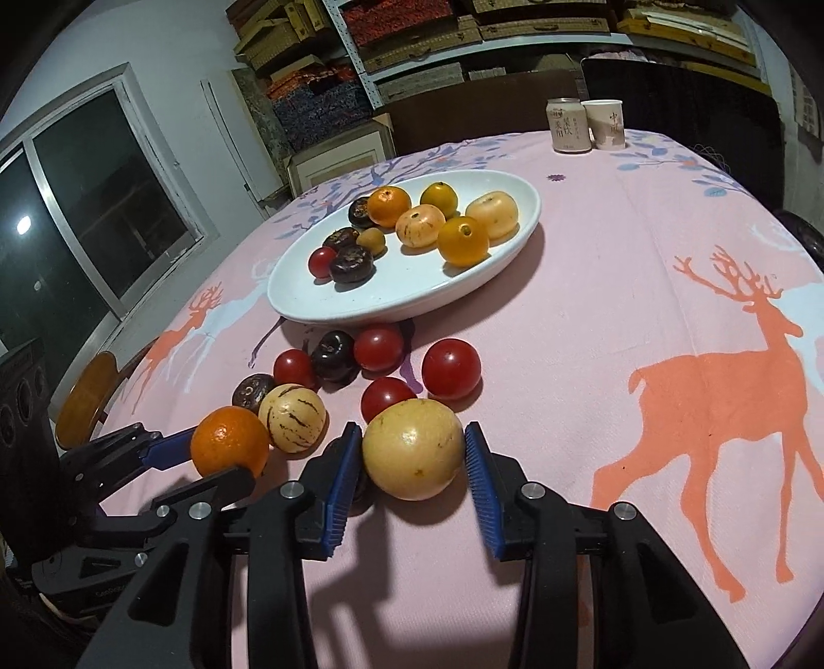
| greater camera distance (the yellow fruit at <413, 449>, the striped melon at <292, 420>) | The striped melon |
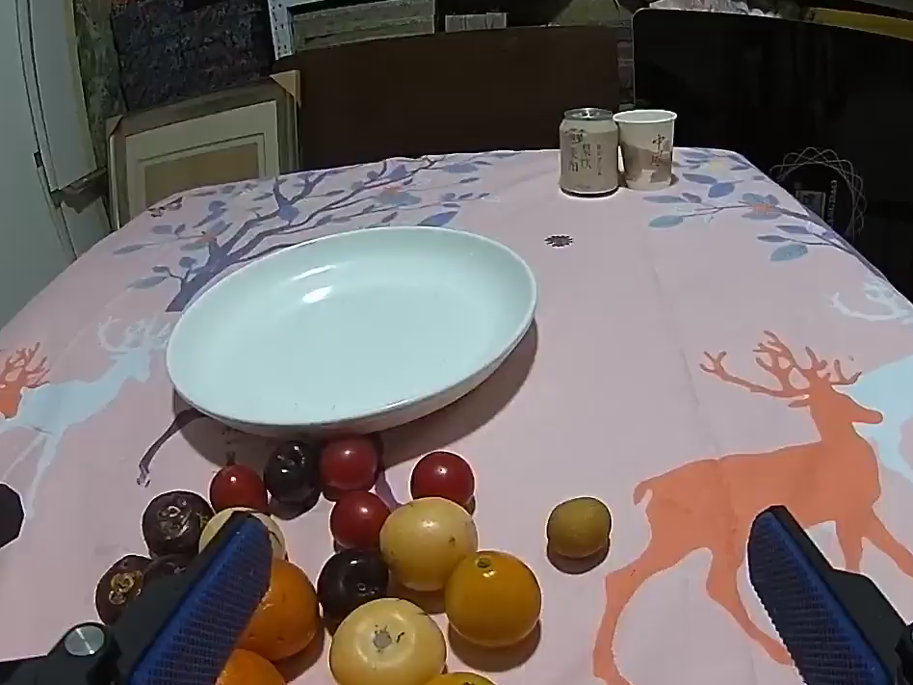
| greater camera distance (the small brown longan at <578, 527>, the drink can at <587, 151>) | The drink can |
